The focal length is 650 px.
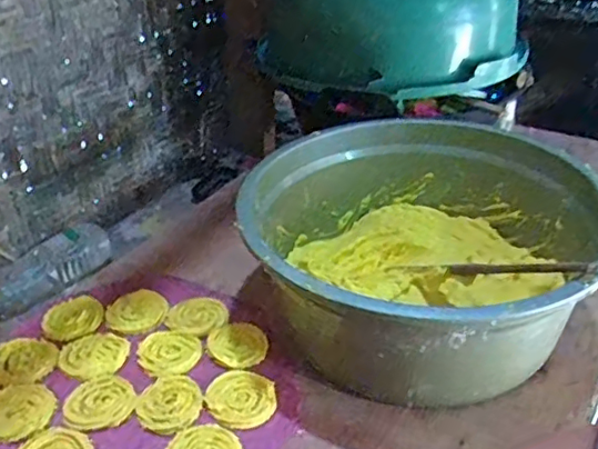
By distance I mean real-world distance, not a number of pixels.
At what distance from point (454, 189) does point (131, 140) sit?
602mm

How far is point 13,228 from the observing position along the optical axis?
1.021 metres

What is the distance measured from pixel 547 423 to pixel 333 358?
23.5 centimetres

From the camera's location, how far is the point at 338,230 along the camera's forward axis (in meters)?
0.956

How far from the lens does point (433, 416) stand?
2.277ft

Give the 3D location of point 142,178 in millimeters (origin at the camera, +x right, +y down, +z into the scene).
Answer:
(-296, -87, 1226)

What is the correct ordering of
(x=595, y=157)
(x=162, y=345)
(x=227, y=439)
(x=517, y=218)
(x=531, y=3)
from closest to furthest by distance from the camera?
1. (x=227, y=439)
2. (x=162, y=345)
3. (x=517, y=218)
4. (x=595, y=157)
5. (x=531, y=3)

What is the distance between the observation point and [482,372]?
2.209ft

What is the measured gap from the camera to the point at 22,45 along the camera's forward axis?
37.47 inches

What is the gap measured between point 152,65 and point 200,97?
15.0 cm

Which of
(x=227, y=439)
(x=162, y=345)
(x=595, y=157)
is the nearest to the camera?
(x=227, y=439)

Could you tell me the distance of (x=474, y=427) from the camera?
686 mm

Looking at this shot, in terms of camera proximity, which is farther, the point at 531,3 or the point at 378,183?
the point at 531,3

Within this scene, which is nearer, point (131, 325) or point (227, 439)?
point (227, 439)

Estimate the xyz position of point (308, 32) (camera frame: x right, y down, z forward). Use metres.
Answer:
(0.019, -0.358, 1.214)

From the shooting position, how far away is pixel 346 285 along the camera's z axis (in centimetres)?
77.1

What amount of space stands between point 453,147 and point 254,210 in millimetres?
311

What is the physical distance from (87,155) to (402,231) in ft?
1.863

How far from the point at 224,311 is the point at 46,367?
0.224m

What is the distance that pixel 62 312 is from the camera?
84.4 cm

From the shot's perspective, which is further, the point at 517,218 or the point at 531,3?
the point at 531,3

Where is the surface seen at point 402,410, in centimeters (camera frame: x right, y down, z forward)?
(11.2, 20.2, 70.4)

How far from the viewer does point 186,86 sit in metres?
1.281
